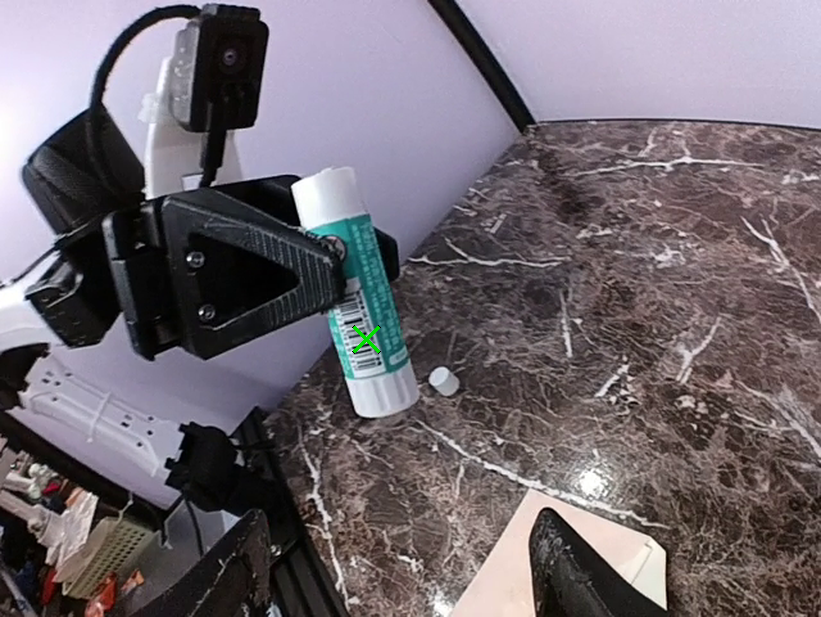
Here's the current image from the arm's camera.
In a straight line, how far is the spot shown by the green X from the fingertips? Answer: 61 millimeters
